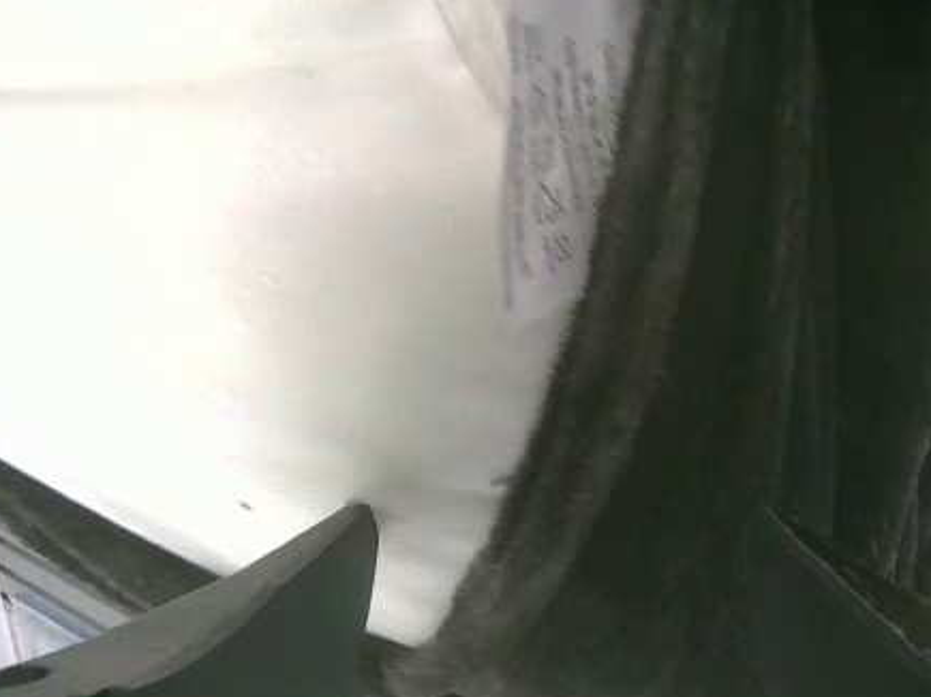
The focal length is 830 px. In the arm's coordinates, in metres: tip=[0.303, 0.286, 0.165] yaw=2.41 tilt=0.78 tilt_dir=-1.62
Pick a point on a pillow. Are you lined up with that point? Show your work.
Pillow: at (195, 229)
Where the gripper would land if lowered straight down: (554, 528)
Error right in the image: about -0.041 m
Error up in the image: about 0.053 m
Image right, in the arm's axes = (cos(yaw), sin(yaw)) = (cos(2.41), sin(2.41)) = (-0.744, 0.668)
Image up, in the arm's axes = (-sin(yaw), cos(yaw)) = (-0.668, -0.744)
Move = error right * image right + error up * image up = -0.041 * (-0.744, 0.668) + 0.053 * (-0.668, -0.744) = (-0.005, -0.067) m
New position = tip + move = (0.303, 0.286) + (-0.005, -0.067) = (0.298, 0.219) m
Length of the move = sqrt((-0.005)^2 + (-0.067)^2) = 0.067 m
Lined up (within 0.02 m)? 0.067 >= 0.02, so no
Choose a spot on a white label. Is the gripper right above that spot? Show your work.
White label: at (559, 120)
Where the gripper would land if lowered straight down: (554, 528)
Error right in the image: about 0.004 m
Error up in the image: about 0.068 m
Image right, in the arm's axes = (cos(yaw), sin(yaw)) = (cos(2.41), sin(2.41)) = (-0.744, 0.668)
Image up, in the arm's axes = (-sin(yaw), cos(yaw)) = (-0.668, -0.744)
Move = error right * image right + error up * image up = 0.004 * (-0.744, 0.668) + 0.068 * (-0.668, -0.744) = (-0.048, -0.048) m
New position = tip + move = (0.303, 0.286) + (-0.048, -0.048) = (0.255, 0.238) m
Length of the move = sqrt((-0.048)^2 + (-0.048)^2) = 0.068 m
Lined up (within 0.02 m)? 0.068 >= 0.02, so no
